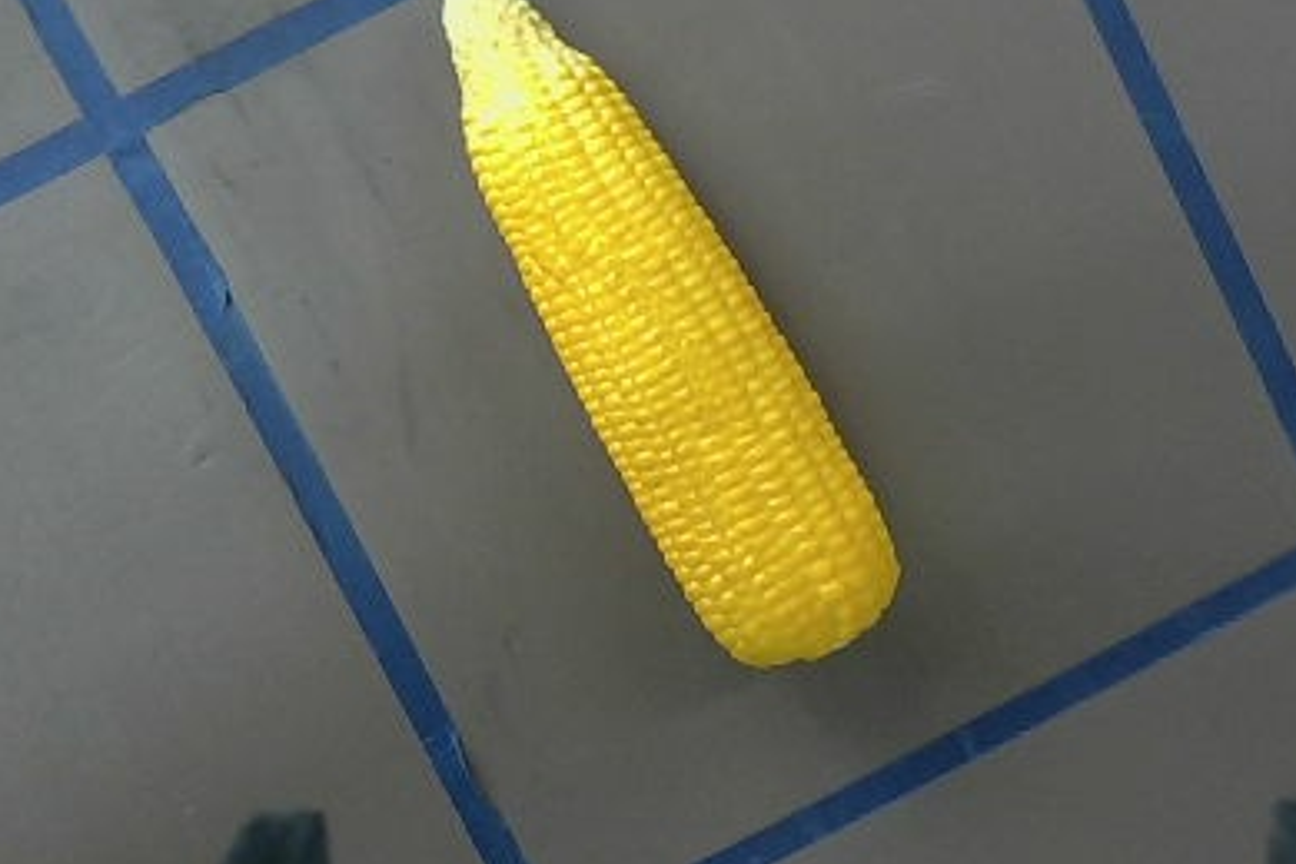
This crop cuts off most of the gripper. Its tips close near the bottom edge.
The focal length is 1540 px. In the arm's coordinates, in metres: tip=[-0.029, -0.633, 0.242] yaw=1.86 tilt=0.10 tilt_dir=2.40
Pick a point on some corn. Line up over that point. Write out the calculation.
Corn: at (749, 493)
Spot straight below the gripper: (645, 493)
Offset right in the picture ≈ 0.022 m
Offset up in the picture ≈ 0.001 m
Picture right, in the arm's axes = (cos(yaw), sin(yaw)) = (cos(1.86), sin(1.86)) = (-0.285, 0.958)
Picture up, in the arm's axes = (-sin(yaw), cos(yaw)) = (-0.958, -0.285)
Move = offset right · picture right + offset up · picture up = 0.022 · (-0.285, 0.958) + 0.001 · (-0.958, -0.285) = (-0.007, 0.021) m
Goal = tip + move = (-0.029, -0.633) + (-0.007, 0.021) = (-0.036, -0.612) m
Length of the move = √((-0.007)² + 0.021²) = 0.022 m
Lined up before the move (within 0.02 m)? 0.022 ≥ 0.02, so no
